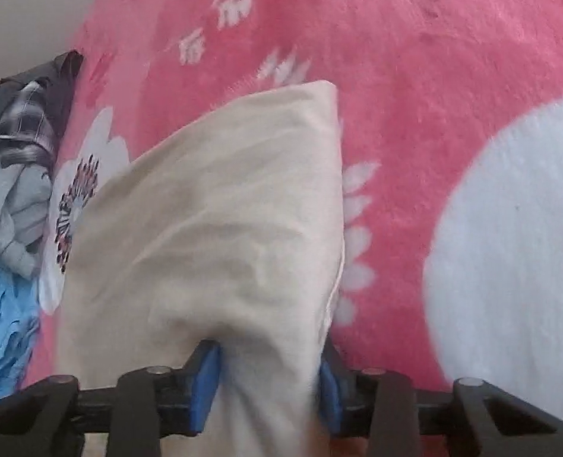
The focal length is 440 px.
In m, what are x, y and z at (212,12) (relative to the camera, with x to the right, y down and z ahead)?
(-0.053, -0.174, 0.315)

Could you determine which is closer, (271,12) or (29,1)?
(271,12)

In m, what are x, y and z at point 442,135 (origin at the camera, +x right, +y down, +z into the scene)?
(0.058, -0.034, 0.148)

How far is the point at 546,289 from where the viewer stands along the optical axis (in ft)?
0.360

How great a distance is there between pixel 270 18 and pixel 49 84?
0.493m

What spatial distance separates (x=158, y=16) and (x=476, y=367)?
43.9 cm

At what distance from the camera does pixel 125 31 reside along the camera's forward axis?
500 millimetres

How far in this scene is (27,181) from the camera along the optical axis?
51.2 centimetres

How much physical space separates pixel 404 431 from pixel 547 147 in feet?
0.327

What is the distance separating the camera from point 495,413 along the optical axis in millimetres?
77

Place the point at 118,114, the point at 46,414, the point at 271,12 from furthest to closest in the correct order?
the point at 118,114 > the point at 271,12 > the point at 46,414

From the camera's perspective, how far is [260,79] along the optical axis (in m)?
0.241

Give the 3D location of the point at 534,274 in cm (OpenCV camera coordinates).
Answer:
(7.5, 1.3, 11.4)

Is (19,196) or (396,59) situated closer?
(396,59)

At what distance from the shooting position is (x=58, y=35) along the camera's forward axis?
1.746 meters

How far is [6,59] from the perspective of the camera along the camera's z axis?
5.955 ft

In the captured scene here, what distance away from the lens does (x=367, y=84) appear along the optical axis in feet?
0.585

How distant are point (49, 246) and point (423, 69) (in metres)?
0.493

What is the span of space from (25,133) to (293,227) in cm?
56.0

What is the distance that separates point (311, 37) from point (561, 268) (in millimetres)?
169

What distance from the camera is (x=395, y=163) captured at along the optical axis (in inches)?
6.24

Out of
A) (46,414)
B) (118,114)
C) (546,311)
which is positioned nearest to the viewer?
(46,414)
